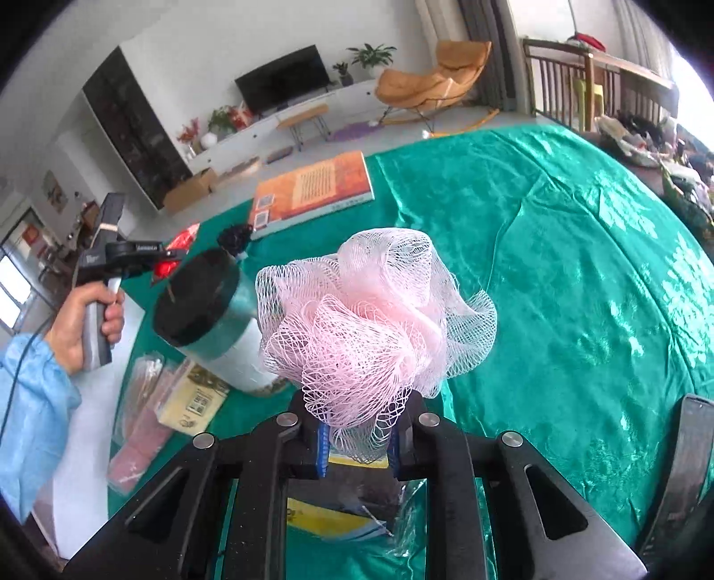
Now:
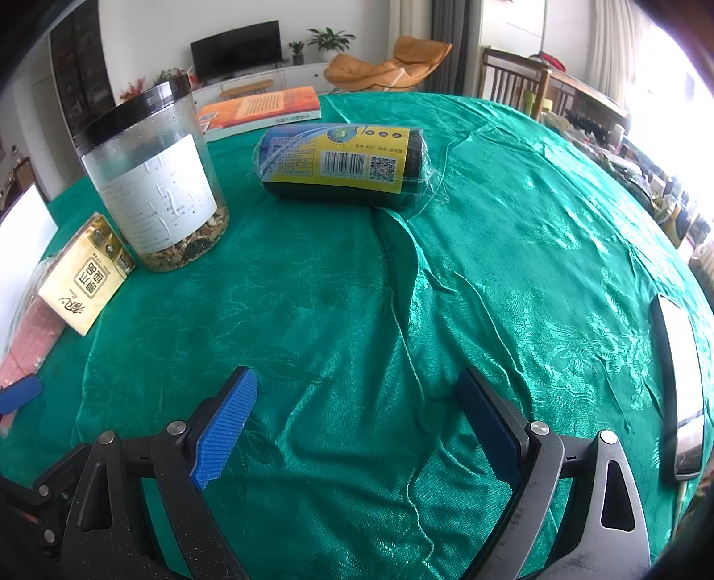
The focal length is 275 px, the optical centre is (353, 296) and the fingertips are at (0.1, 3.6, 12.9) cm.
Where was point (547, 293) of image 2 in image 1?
[557, 427]
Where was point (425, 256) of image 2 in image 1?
[453, 403]
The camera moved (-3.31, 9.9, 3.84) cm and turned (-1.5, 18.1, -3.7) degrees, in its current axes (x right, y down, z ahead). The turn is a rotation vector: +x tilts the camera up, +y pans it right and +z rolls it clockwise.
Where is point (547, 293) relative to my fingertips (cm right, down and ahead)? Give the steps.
Same point in image 1: (557, 427)
Lens distortion: too large to triangulate
Estimated depth ≈ 14.1 cm
Right of the camera ≈ 12.1 cm
Down from the camera ≈ -0.2 cm
From the fingertips = (right, down, depth) - fingertips = (12.1, -0.2, 14.1) - (0.1, 3.6, 12.9) = (12.0, -3.8, 1.2) cm
Between the fingers? no
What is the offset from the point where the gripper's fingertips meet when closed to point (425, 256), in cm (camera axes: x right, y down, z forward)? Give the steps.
Same point in image 1: (453, 403)
Lens distortion: too large to triangulate
Estimated depth ≈ 15.8 cm
Right of the camera ≈ 4.3 cm
Down from the camera ≈ -2.3 cm
From the fingertips = (right, down, depth) - fingertips = (4.3, -2.3, 15.8) - (0.1, 3.6, 12.9) = (4.2, -5.9, 2.9) cm
Between the fingers? no
